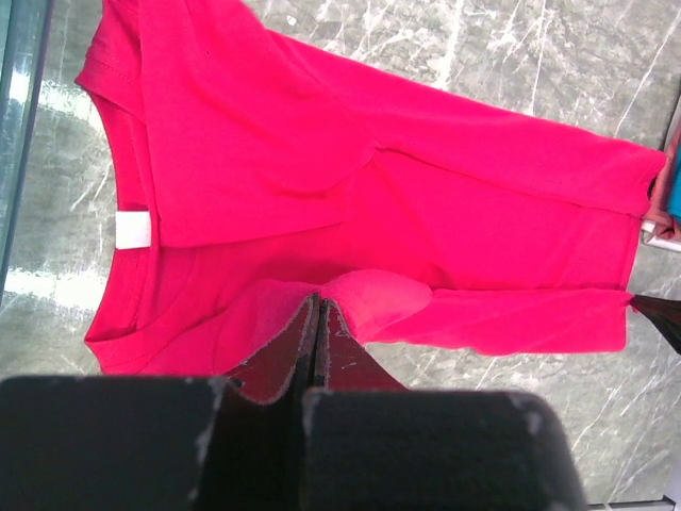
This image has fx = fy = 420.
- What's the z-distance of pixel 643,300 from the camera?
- Approximately 48.9 centimetres.
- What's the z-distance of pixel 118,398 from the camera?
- Approximately 3.3 centimetres.
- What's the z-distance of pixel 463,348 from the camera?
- Approximately 44.5 centimetres.
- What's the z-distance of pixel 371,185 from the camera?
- Approximately 36.0 centimetres.
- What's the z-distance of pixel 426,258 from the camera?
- Approximately 39.5 centimetres.
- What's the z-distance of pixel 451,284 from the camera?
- Approximately 41.4 centimetres.
